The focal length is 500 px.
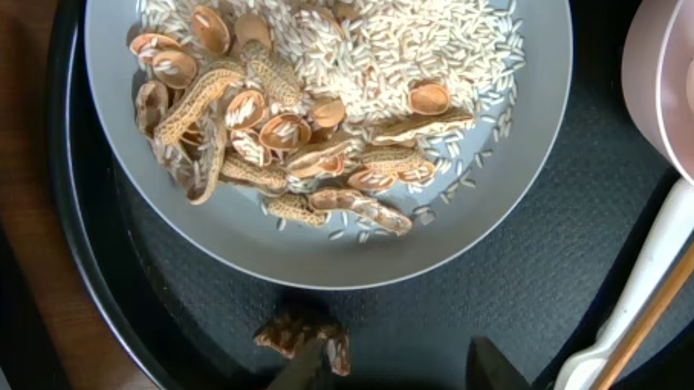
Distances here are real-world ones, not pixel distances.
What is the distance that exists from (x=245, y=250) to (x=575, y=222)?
0.16 metres

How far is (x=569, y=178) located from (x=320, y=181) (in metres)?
0.12

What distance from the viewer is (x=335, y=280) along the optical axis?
0.23 meters

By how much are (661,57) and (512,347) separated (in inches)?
6.56

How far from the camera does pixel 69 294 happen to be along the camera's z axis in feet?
0.80

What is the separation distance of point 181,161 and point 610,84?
194mm

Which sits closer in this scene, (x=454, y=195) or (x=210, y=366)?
(x=454, y=195)

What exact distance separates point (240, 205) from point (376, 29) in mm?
96

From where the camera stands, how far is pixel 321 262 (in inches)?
9.15

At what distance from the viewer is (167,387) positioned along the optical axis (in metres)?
0.24

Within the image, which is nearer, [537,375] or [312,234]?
[312,234]

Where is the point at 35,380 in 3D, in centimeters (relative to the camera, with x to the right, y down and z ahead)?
(-13.4, 8.0, 23.2)

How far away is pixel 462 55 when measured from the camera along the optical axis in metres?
0.20

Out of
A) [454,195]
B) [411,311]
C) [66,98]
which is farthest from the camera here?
[411,311]

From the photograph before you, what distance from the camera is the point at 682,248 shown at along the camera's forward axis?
0.24 m

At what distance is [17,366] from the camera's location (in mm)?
221

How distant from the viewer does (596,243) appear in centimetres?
24.5

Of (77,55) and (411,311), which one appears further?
(411,311)

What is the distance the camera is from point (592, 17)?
0.682 feet

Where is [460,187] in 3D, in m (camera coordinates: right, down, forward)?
(0.054, -0.004, 0.229)

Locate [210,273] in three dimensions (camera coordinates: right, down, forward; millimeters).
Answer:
(-63, 36, 242)

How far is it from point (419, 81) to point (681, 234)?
0.16 meters

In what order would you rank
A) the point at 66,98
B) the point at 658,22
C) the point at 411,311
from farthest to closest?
1. the point at 411,311
2. the point at 66,98
3. the point at 658,22
